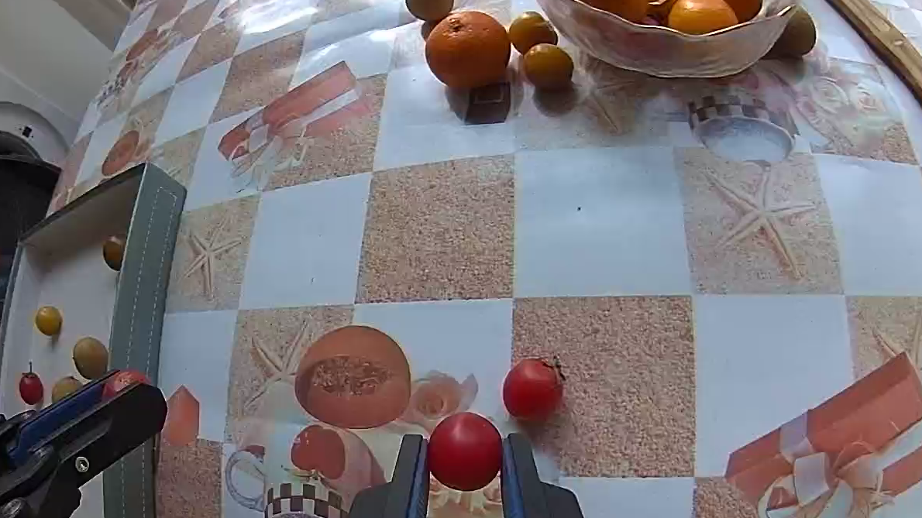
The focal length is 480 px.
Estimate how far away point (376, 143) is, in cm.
21.1
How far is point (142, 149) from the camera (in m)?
0.28
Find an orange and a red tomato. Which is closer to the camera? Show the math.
Orange: at (466, 48), depth ≈ 17.7 cm
Red tomato: at (462, 453), depth ≈ 11.3 cm
Compare the depths: 11.3 < 17.7
Closer to the camera: red tomato
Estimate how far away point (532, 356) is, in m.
0.17
